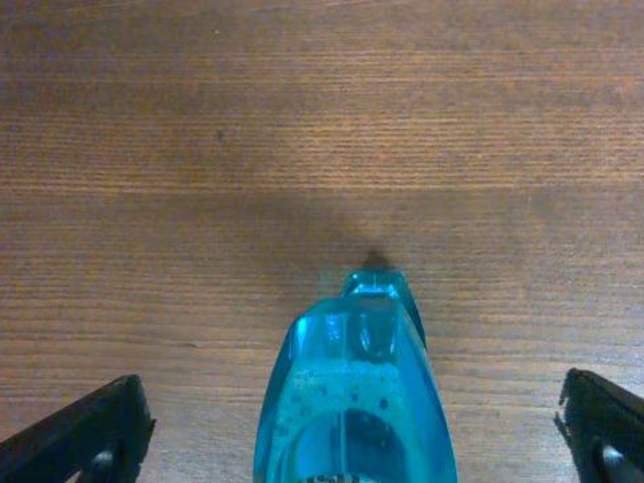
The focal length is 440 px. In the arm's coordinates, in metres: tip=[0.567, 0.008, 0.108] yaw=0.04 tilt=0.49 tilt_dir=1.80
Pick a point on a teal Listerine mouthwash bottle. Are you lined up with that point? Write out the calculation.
Teal Listerine mouthwash bottle: at (352, 424)
Where the gripper would land: (356, 396)
Gap right in the picture ≈ 0.002 m
Gap up in the picture ≈ 0.003 m
Picture right, in the arm's axes = (cos(yaw), sin(yaw)) = (cos(0.04), sin(0.04)) = (0.999, 0.040)
Picture up, in the arm's axes = (-sin(yaw), cos(yaw)) = (-0.040, 0.999)
Move = gap right · picture right + gap up · picture up = 0.002 · (0.999, 0.040) + 0.003 · (-0.040, 0.999) = (0.002, 0.003) m
New position = tip + move = (0.567, 0.008) + (0.002, 0.003) = (0.569, 0.011) m
Length of the move = √(0.002² + 0.003²) = 0.004 m
Lined up (within 0.02 m)? 0.004 < 0.02, so yes
